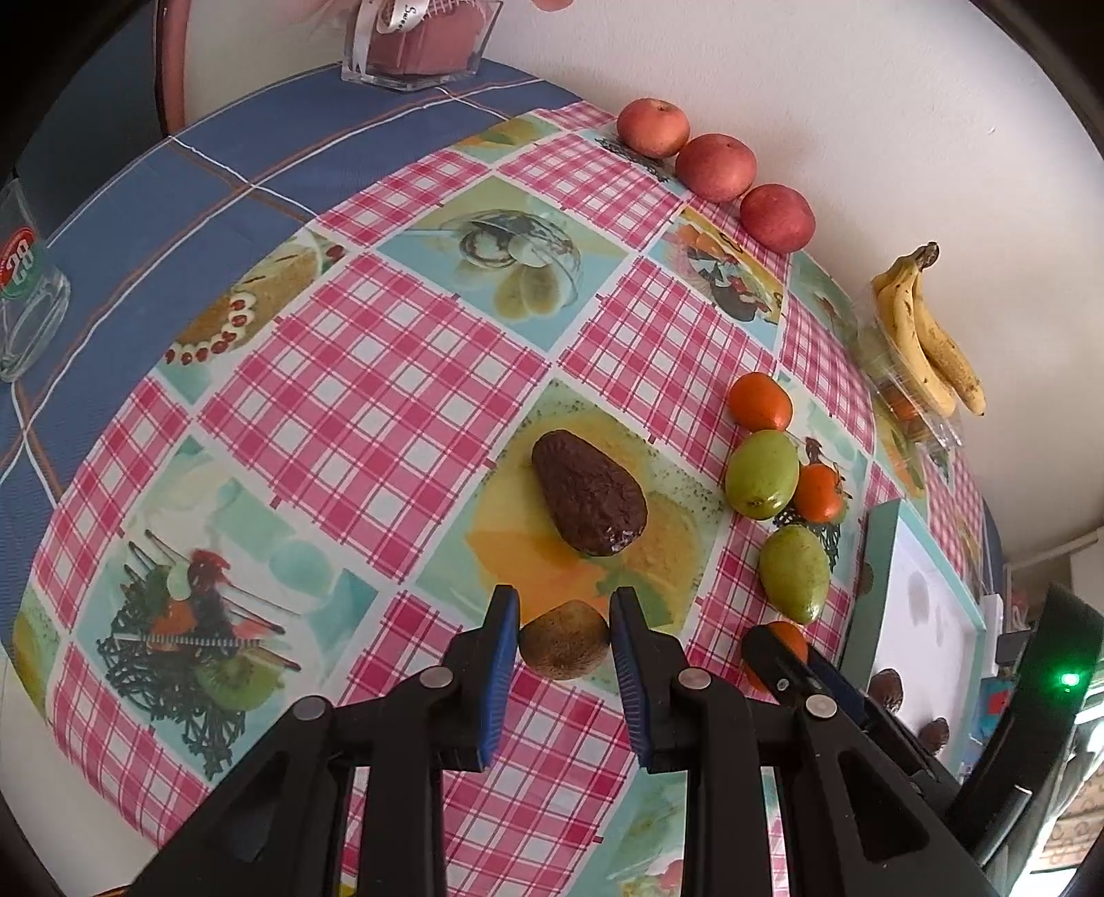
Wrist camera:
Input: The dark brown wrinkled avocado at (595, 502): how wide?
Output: 34mm
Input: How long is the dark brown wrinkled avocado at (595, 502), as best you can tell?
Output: 54mm
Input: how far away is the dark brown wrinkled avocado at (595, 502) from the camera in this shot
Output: 156mm
